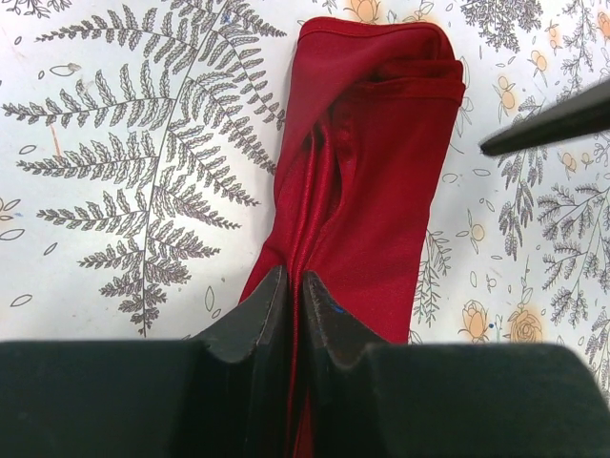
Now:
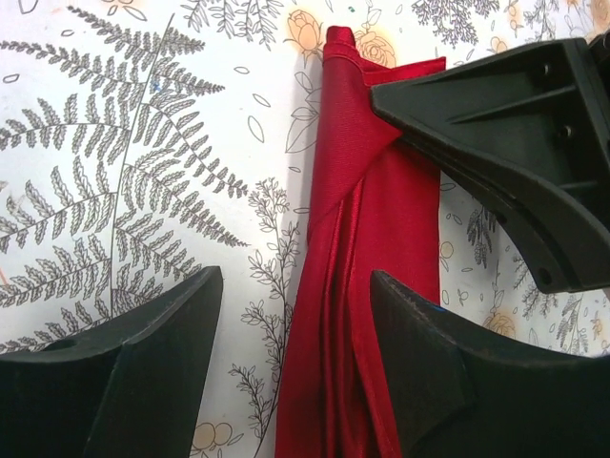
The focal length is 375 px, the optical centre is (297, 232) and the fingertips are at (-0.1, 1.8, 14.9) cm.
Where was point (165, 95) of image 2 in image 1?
[233, 28]
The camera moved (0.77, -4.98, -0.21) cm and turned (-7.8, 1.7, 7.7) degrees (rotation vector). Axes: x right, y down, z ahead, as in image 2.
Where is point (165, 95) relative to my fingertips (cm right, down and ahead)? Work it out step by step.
Same point in image 1: (233, 28)
Lens distortion: small
With the camera's turn undone = (233, 28) rotated by (7.8, -1.7, -7.7) degrees = (182, -33)
Parallax in y = -33 - 95 = -128 px
Pixels from centre = -33 - 232 = -265 px
Depth = (focal length * move down - pixels from centre * move ahead) / parallax = (375 * (-4.98) - (-265) * (-0.21)) / (-128) = (-1867.5 - 55.65) / (-128) = -1923.15 / (-128) = 15.0 cm
Right of the camera = (x - centre x) * depth / focal length = (165 - 297) * 15.0 / 375 = -5.3 cm
Down from the camera = (y - centre y) * depth / focal length = (95 - 232) * 15.0 / 375 = -5.5 cm
Offset = (right, down, depth) - fingertips = (-5.3, -5.5, 15.0) - (-0.1, 1.8, 14.9) = (-5.2, -7.3, 0.1) cm
Between the fingers? no
